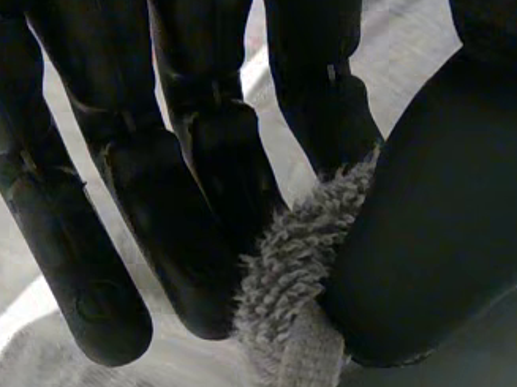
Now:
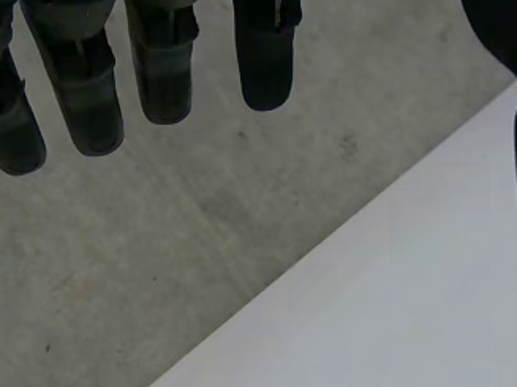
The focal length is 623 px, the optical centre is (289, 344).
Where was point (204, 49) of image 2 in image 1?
out of view
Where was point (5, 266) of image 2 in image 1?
out of view
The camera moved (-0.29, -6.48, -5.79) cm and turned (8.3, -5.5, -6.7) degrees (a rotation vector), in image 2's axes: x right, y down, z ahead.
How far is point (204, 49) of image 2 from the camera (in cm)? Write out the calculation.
Match in image 1: out of view, so can't triangulate
Depth ≈ 66.8 cm
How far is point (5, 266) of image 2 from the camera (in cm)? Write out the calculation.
Match in image 1: out of view, so can't triangulate
Depth ≈ 60.6 cm
